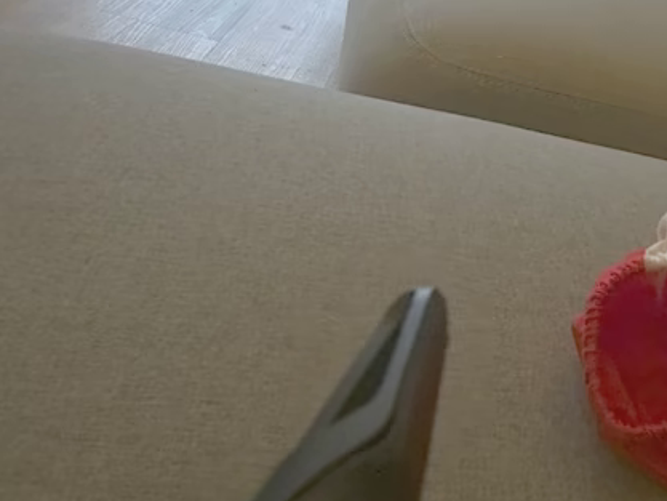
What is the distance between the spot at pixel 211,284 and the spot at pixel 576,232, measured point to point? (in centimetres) 16.5 cm
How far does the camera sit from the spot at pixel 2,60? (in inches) 17.5 in
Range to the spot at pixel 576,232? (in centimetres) 36.2 cm
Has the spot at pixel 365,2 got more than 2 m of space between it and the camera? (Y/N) N
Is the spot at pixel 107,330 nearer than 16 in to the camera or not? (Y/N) Y
